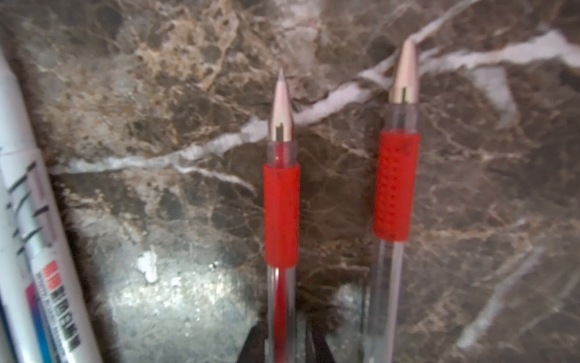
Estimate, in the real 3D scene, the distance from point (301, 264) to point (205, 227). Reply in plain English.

Going straight from point (301, 264) to point (205, 227) covers 34 millimeters.

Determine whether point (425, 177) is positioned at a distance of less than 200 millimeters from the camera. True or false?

true

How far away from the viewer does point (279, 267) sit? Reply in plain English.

The camera is separated from point (279, 267) by 88 millimeters.

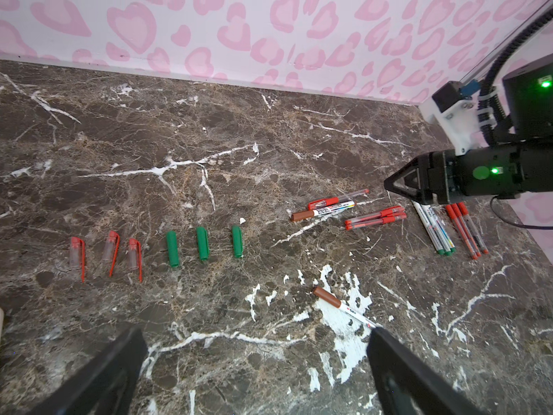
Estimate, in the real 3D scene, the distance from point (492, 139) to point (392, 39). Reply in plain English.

Going straight from point (492, 139) to point (392, 39) covers 387 millimeters.

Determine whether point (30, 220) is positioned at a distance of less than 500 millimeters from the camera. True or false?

true

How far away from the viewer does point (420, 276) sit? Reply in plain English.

The camera is separated from point (420, 276) by 440 millimeters.

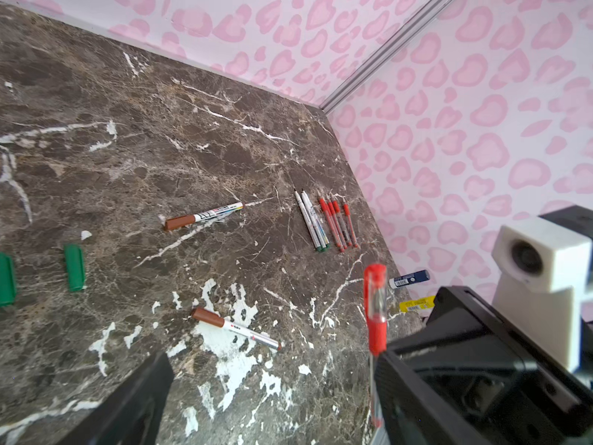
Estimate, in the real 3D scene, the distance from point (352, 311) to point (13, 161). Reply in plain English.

Going straight from point (352, 311) to point (13, 161) covers 558 millimeters.

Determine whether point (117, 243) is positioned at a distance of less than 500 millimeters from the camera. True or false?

true

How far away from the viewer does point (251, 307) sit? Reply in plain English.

The camera is separated from point (251, 307) by 358 millimeters.

